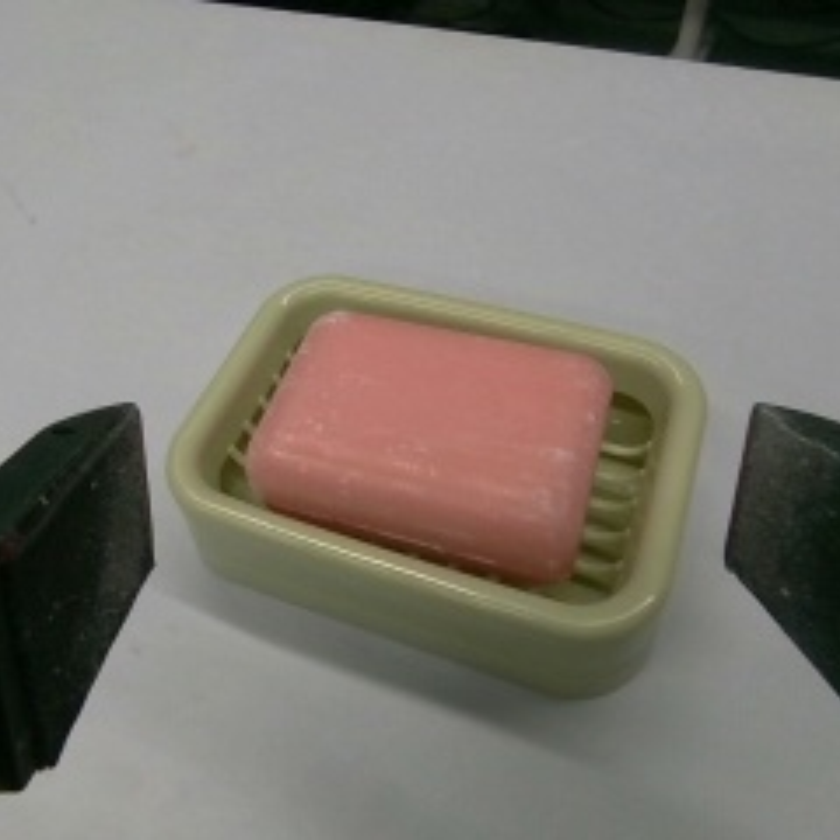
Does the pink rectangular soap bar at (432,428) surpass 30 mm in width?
yes
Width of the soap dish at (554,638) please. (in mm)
About 121 mm across.
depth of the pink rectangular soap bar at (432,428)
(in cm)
Roughly 17.0 cm from the viewpoint.
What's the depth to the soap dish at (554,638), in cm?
That's 15.7 cm.
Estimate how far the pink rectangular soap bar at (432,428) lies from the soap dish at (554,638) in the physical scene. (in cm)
Straight line: 5.1 cm.
